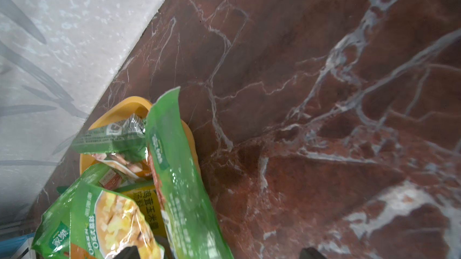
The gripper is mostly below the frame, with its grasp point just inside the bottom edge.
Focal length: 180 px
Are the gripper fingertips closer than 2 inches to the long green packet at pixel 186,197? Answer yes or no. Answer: yes
